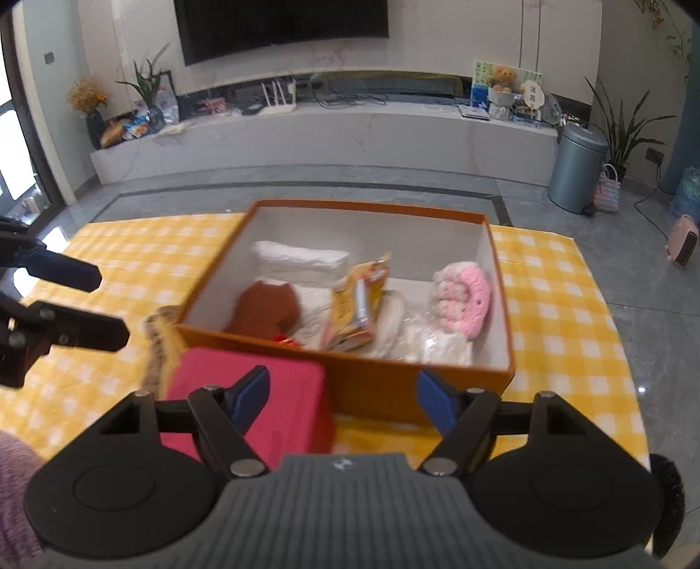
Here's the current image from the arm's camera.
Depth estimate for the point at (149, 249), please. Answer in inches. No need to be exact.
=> 22 inches
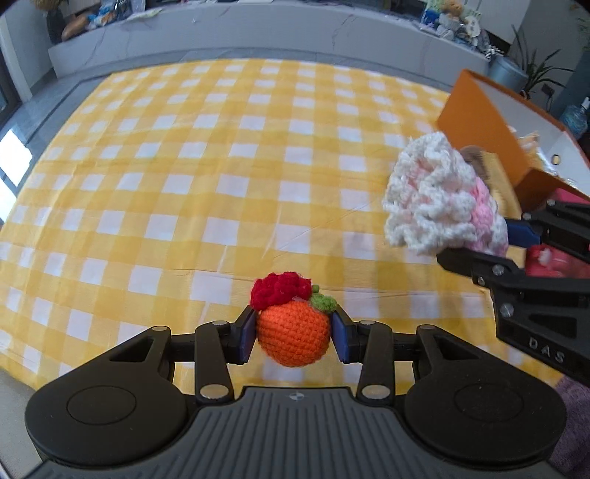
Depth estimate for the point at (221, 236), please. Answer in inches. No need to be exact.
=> 10 inches
